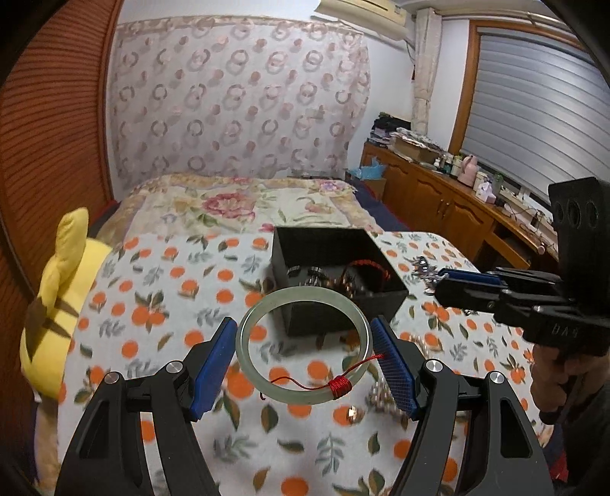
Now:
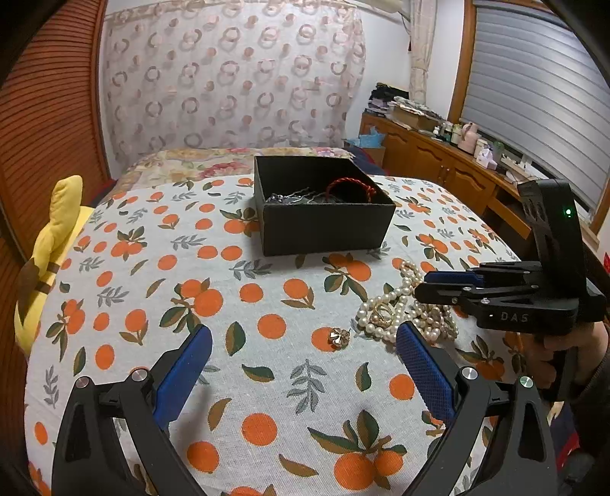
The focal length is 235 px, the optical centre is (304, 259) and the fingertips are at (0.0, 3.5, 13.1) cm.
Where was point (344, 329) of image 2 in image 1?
[359, 407]
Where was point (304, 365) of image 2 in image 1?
[328, 438]
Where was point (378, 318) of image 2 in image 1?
[387, 395]
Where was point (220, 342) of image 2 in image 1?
[256, 422]
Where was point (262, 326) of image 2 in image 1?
[291, 407]
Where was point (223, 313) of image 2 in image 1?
[256, 395]
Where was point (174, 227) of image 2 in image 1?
[194, 296]
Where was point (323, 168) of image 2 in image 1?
[340, 239]
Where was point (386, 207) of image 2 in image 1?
[400, 295]
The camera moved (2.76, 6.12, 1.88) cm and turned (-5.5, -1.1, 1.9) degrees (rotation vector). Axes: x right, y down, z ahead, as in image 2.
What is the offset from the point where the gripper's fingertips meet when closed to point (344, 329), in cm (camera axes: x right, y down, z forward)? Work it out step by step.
Same point in image 1: (359, 407)
Lens distortion: too large to triangulate
Depth by eye ≈ 17.3 cm
Right of the camera ≈ 3.0 cm
Down from the camera ≈ 5.3 cm
Offset = (right, down, depth) - fingertips = (3.0, 5.3, 17.3) - (0.0, 3.5, 13.1) = (3.0, 1.8, 4.2) cm
Between the fingers? no
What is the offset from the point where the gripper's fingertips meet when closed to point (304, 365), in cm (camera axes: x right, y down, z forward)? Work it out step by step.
Same point in image 1: (328, 438)
Lens distortion: too large to triangulate
Depth by eye ≈ 14.9 cm
Right of the camera ≈ 0.0 cm
Down from the camera ≈ 7.2 cm
Offset = (right, down, depth) - fingertips = (0.0, 7.2, 14.9) - (0.0, 3.5, 13.1) = (0.0, 3.7, 1.8) cm
Between the fingers? no
